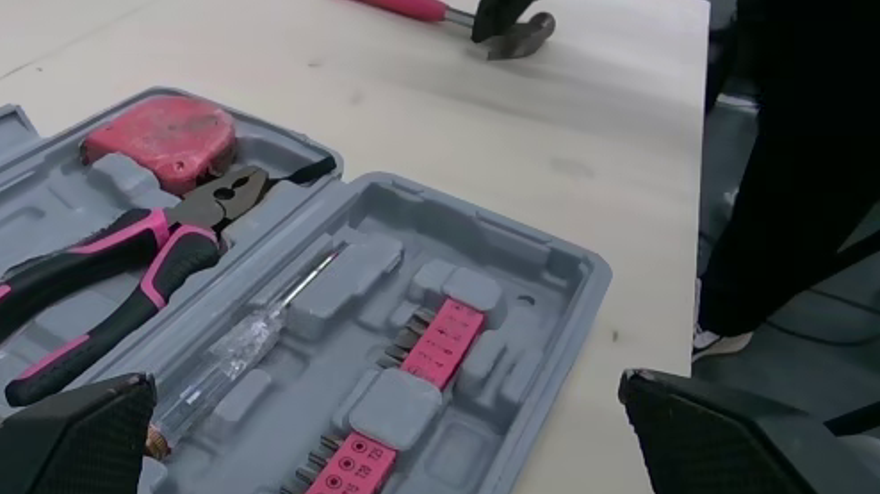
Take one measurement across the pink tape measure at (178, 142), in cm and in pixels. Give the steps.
Real size ≈ 6.2 cm
Opposite edges: (112, 119), (229, 161)
Size in the image = √((229 - 112)² + (161 - 119)²) = 124 px
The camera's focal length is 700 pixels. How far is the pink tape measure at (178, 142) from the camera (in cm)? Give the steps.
Distance = focal length × real size / size in the image = 700 × 6.2 / 124 = 35.0 cm
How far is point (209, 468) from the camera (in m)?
0.21
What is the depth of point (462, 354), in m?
0.24
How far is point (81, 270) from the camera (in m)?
0.26
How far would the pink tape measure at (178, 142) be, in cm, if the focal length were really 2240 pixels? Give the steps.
Distance = focal length × real size / size in the image = 2240 × 6.2 / 124 = 112.0 cm
